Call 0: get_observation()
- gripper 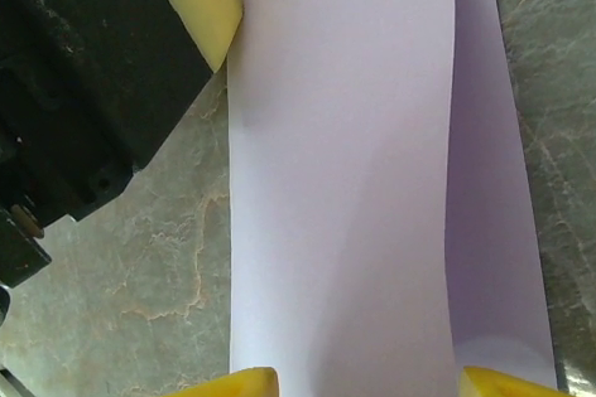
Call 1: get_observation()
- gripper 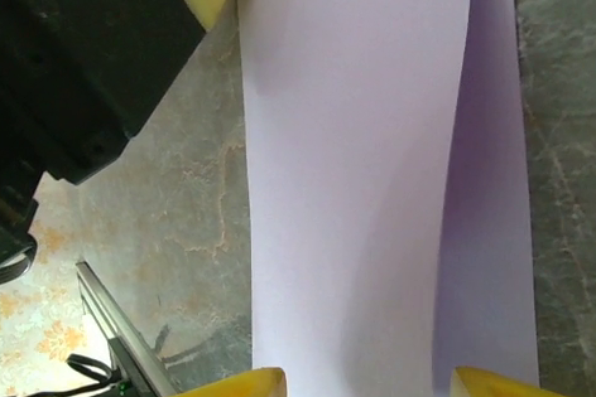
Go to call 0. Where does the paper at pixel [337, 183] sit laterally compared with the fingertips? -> left: 0.9 cm
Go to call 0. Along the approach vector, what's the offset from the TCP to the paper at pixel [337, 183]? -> 6.3 cm
